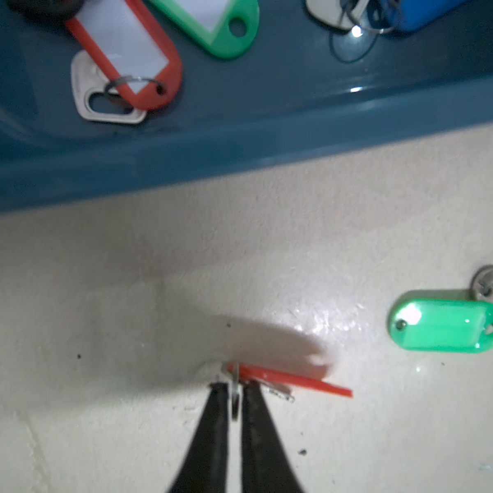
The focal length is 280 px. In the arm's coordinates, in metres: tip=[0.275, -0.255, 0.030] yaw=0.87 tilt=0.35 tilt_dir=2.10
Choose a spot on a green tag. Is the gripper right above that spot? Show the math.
Green tag: at (445, 325)
Where the gripper would land: (234, 371)
Error right in the image ~ 0.086 m
Error up in the image ~ 0.015 m
Image right, in the arm's axes = (cos(yaw), sin(yaw)) = (cos(0.87), sin(0.87)) = (0.645, 0.764)
Image up, in the arm's axes = (-sin(yaw), cos(yaw)) = (-0.764, 0.645)
Move = error right * image right + error up * image up = 0.086 * (0.645, 0.764) + 0.015 * (-0.764, 0.645) = (0.044, 0.075) m
Target = tip + move = (0.275, -0.255) + (0.044, 0.075) = (0.319, -0.180) m
Distance to move = sqrt(0.044**2 + 0.075**2) = 0.087 m
Lined up (within 0.02 m)? 0.087 >= 0.02, so no
